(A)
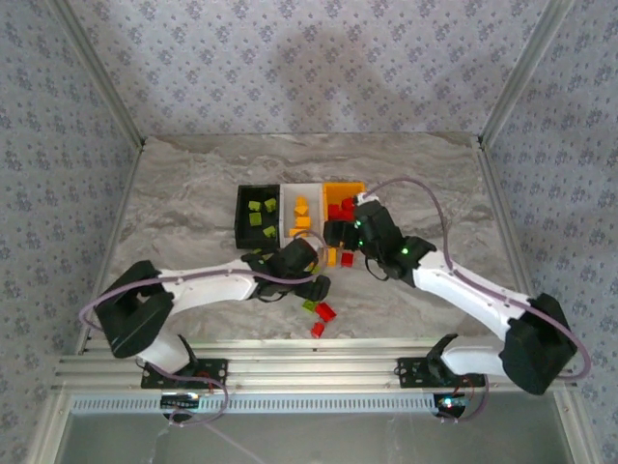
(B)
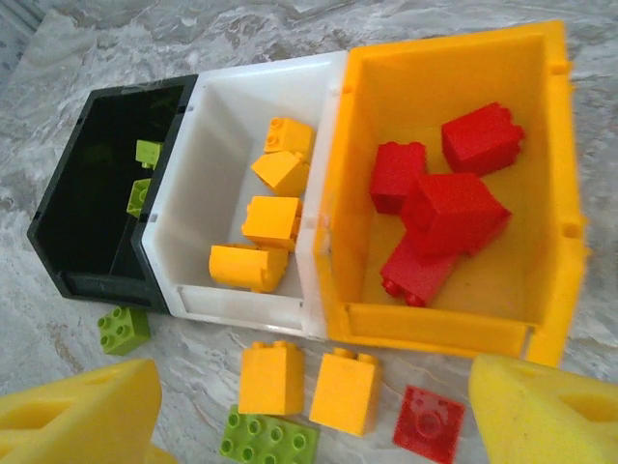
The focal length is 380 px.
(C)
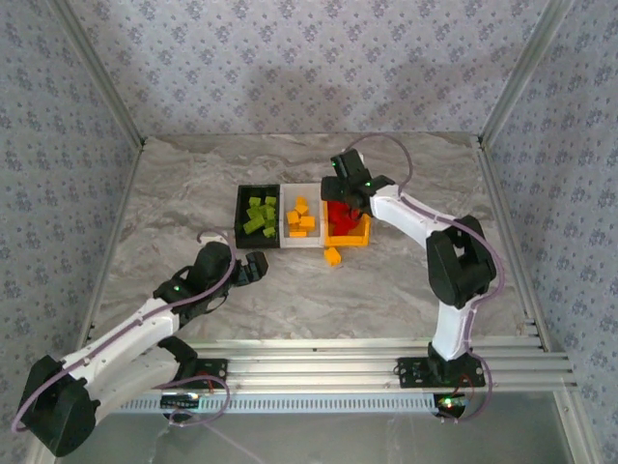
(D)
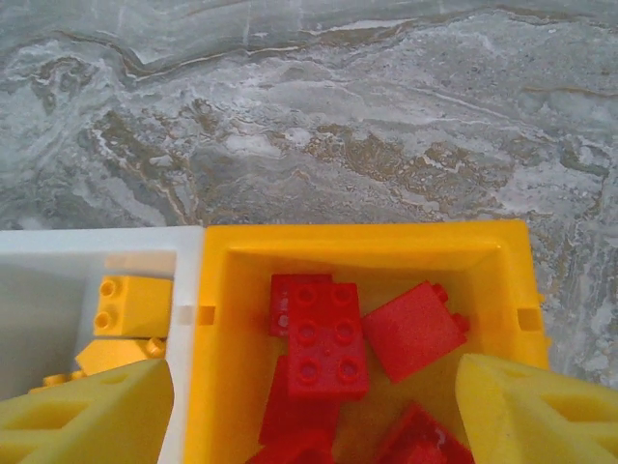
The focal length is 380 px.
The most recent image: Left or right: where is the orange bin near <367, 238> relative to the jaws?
right
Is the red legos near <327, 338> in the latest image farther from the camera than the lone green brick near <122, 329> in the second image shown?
no
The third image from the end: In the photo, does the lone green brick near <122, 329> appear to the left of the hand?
yes
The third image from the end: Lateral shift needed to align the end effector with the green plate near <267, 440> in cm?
2.8cm to the left
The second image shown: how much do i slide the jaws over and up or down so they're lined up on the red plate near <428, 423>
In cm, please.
6.3cm to the right, 10.6cm down
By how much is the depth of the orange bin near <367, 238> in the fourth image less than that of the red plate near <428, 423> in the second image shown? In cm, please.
6.3cm
